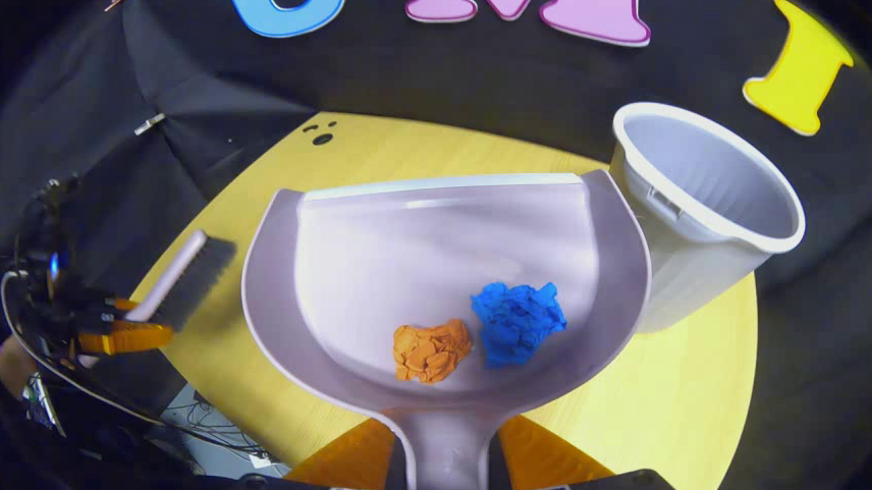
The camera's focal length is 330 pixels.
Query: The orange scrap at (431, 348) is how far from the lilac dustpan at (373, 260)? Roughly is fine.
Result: 57 mm.
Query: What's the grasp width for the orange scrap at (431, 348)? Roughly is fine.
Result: 35 mm.
